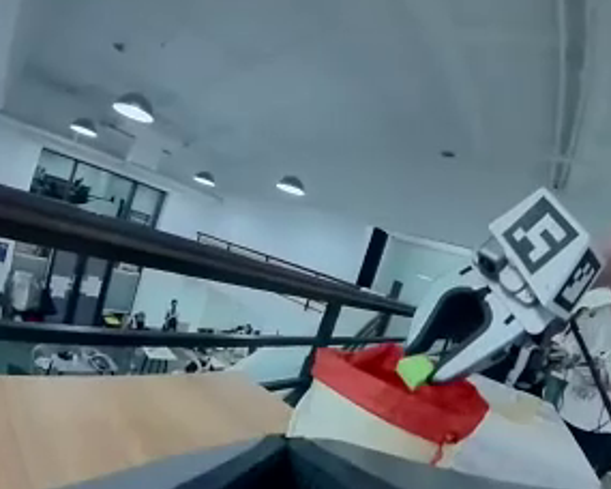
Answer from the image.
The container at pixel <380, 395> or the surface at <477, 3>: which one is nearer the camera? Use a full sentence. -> Of the container at pixel <380, 395> and the surface at <477, 3>, the lower depth value goes to the container at pixel <380, 395>.
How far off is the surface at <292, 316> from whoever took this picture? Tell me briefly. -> The depth of the surface at <292, 316> is 5.63 m.
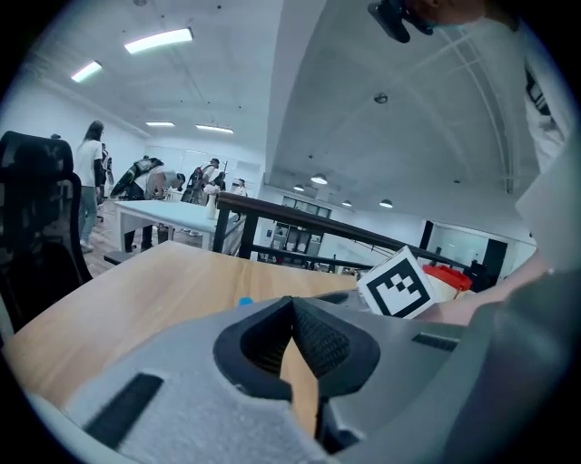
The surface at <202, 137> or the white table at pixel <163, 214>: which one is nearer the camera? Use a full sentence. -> Of the surface at <202, 137> and the white table at pixel <163, 214>, the lower depth value goes to the white table at pixel <163, 214>.
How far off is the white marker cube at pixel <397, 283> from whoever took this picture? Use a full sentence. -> The depth of the white marker cube at pixel <397, 283> is 0.11 m.
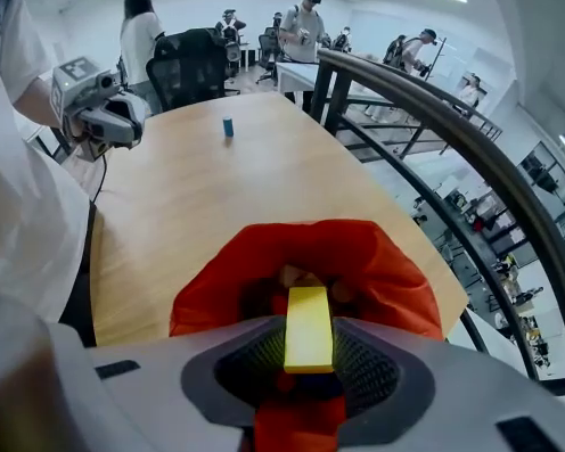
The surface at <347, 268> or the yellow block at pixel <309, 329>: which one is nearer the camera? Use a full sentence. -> Of the surface at <347, 268> and the yellow block at pixel <309, 329>, the lower depth value goes to the yellow block at pixel <309, 329>.
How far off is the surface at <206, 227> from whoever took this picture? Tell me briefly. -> The depth of the surface at <206, 227> is 0.36 m.
